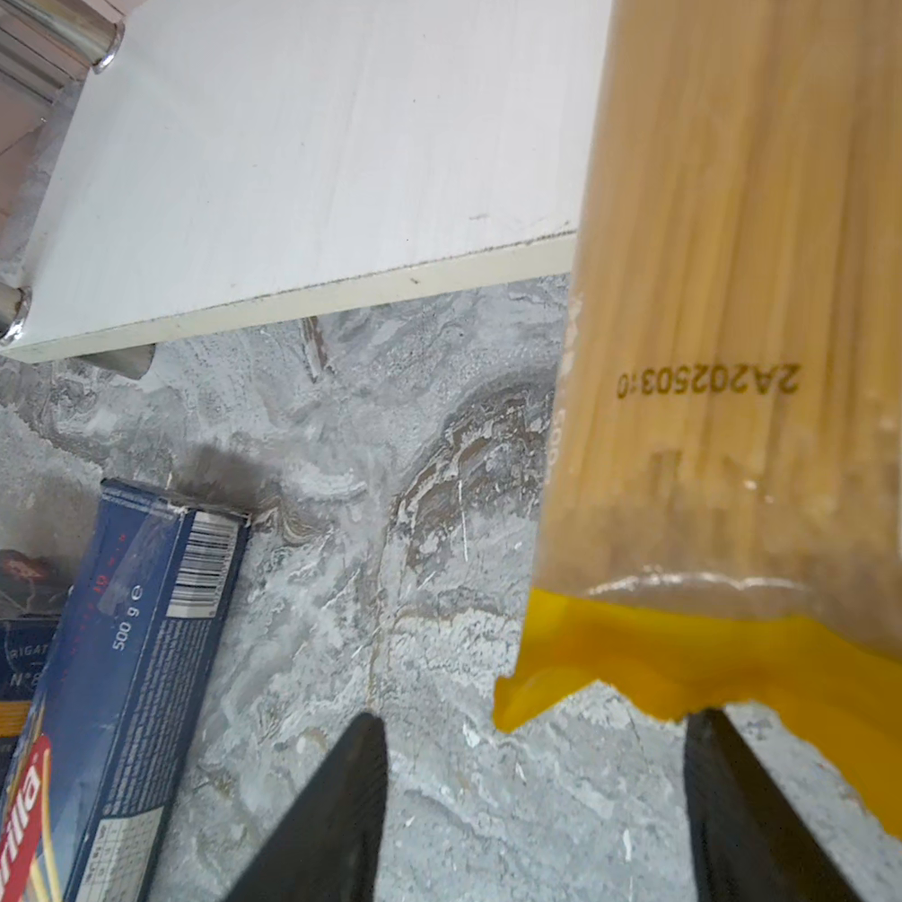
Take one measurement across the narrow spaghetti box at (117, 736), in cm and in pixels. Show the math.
True size ≈ 6.3 cm
Edges: (30, 711), (184, 757)
Size in the image = √((184 - 30)² + (757 - 711)²) = 161 px
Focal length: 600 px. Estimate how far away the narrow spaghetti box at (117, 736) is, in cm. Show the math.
Depth = focal length · true size / size in the image = 600 · 6.3 / 161 = 23.5 cm
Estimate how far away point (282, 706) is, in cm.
23.0
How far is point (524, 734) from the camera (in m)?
0.179
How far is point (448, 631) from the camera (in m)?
0.202
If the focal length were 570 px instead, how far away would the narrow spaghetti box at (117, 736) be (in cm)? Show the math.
Depth = focal length · true size / size in the image = 570 · 6.3 / 161 = 22.3 cm
